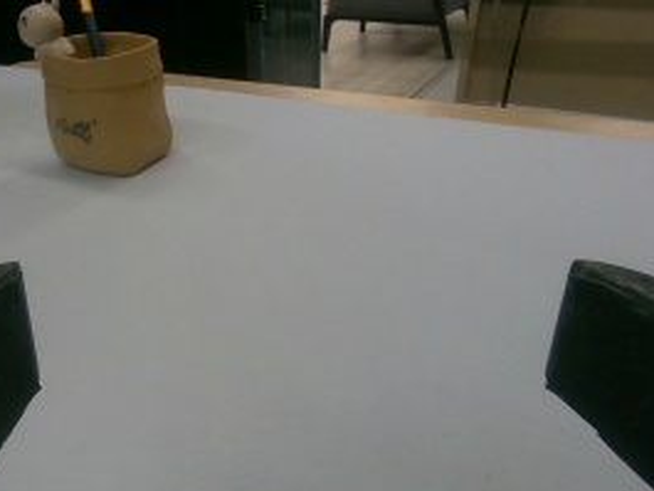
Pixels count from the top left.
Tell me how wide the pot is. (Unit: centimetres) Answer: 7.7
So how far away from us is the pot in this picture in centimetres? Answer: 33.6
